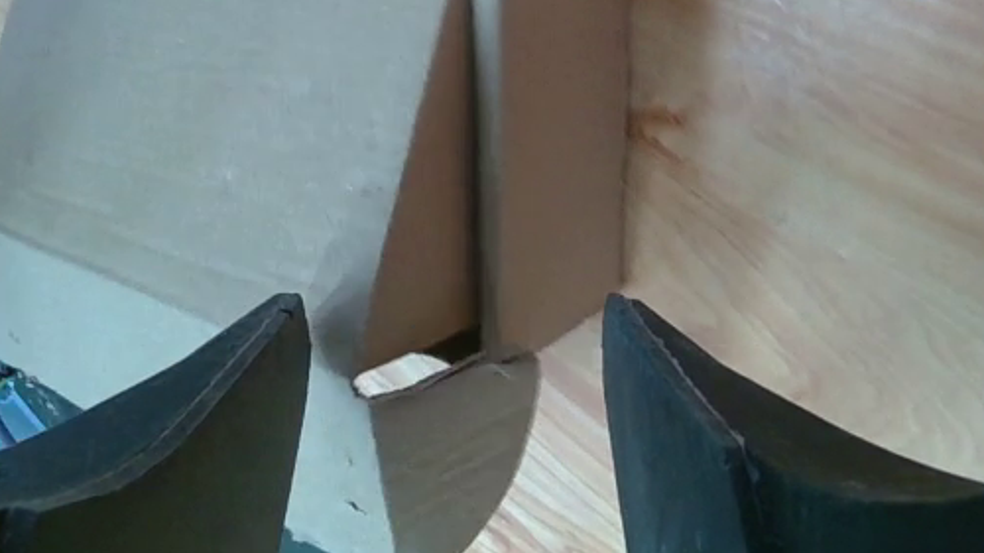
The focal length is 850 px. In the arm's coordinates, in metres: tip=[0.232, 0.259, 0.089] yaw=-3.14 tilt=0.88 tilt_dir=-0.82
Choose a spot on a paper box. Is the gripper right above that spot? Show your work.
Paper box: pixel (304, 111)
Where the gripper would land: (477, 289)
Offset right in the image ≈ -0.034 m
Offset up in the image ≈ 0.033 m
Image right, in the arm's axes = (cos(yaw), sin(yaw)) = (cos(-3.14), sin(-3.14)) = (-1.000, -0.002)
Image up, in the arm's axes = (-sin(yaw), cos(yaw)) = (0.002, -1.000)
Move = offset right × image right + offset up × image up = -0.034 × (-1.000, -0.002) + 0.033 × (0.002, -1.000) = (0.034, -0.033) m
Target = tip + move = (0.232, 0.259) + (0.034, -0.033) = (0.266, 0.226) m
Length of the move = √(0.034² + (-0.033)²) = 0.047 m
Lined up (within 0.02 m)? 0.047 ≥ 0.02, so no
